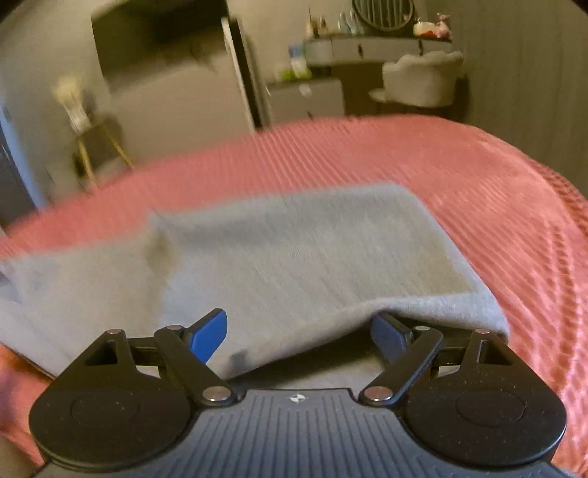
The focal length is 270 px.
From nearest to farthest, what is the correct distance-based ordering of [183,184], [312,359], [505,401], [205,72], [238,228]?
[505,401], [312,359], [238,228], [183,184], [205,72]

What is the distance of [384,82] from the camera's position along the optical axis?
3.967ft

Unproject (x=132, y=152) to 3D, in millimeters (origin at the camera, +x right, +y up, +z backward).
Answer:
(-1268, 760, -1749)

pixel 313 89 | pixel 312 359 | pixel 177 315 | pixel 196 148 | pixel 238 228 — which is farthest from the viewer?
pixel 196 148

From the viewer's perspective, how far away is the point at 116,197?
0.491 metres

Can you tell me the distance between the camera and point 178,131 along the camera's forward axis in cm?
173.7

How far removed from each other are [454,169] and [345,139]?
0.219 m

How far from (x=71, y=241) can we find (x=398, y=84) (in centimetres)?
146.3

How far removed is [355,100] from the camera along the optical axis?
1.388m

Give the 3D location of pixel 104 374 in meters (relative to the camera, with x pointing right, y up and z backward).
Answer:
(-0.052, -0.033, -0.055)

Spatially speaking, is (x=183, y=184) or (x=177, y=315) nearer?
(x=177, y=315)

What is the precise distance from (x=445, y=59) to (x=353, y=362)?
4.744ft

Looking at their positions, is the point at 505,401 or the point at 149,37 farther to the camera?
the point at 149,37

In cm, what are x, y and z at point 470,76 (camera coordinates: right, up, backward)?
(99.8, 101.2, -112.8)

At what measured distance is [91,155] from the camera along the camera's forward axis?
63.64 inches

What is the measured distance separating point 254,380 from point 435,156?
1.438 ft

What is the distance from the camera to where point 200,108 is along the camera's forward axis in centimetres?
166.3

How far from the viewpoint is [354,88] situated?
52.68 inches

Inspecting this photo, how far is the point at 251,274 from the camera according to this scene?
218mm

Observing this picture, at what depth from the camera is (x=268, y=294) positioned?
201 millimetres

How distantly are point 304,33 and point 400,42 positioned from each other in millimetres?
603

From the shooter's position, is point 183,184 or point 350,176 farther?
point 183,184

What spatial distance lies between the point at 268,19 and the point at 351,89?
0.739m
